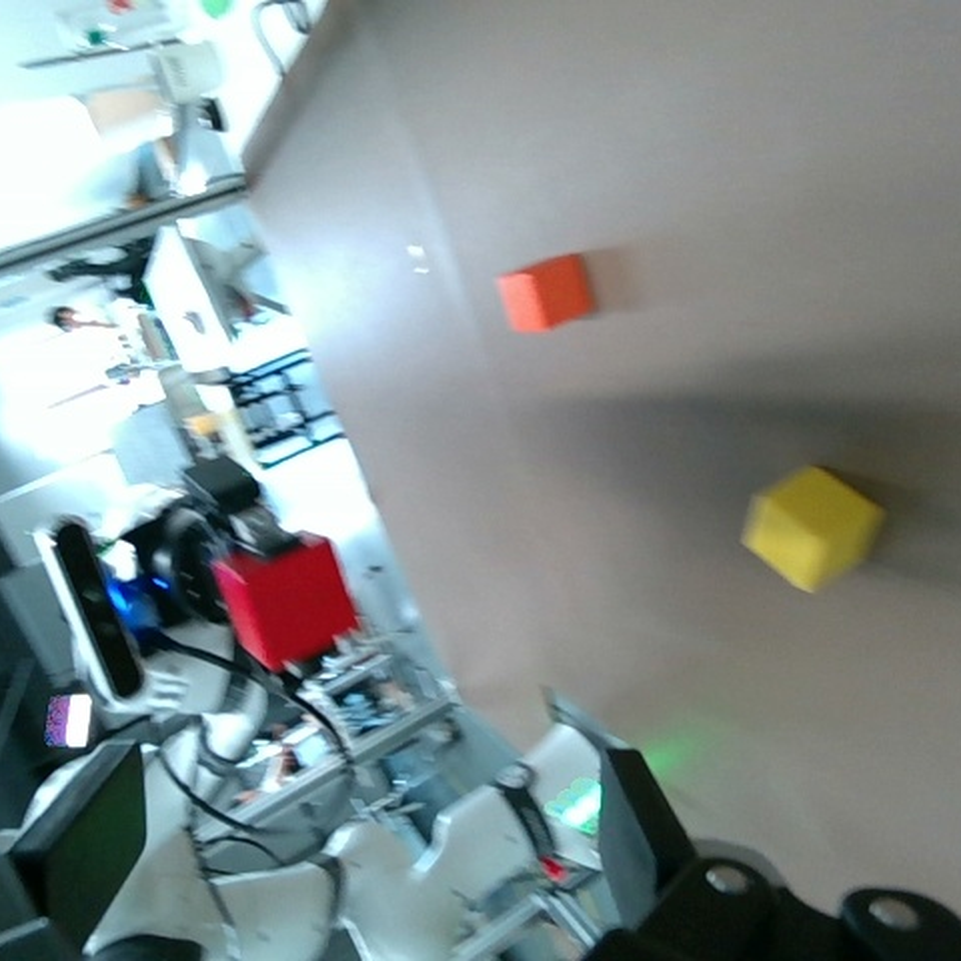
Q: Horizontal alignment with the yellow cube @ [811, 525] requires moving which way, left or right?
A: right
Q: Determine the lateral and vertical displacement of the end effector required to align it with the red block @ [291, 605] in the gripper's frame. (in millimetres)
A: left 54 millimetres, down 22 millimetres
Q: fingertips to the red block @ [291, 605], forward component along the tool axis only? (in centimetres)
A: 20.6 centimetres
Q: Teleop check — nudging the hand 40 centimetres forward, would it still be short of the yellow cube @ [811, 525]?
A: no
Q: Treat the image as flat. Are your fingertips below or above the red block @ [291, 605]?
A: below
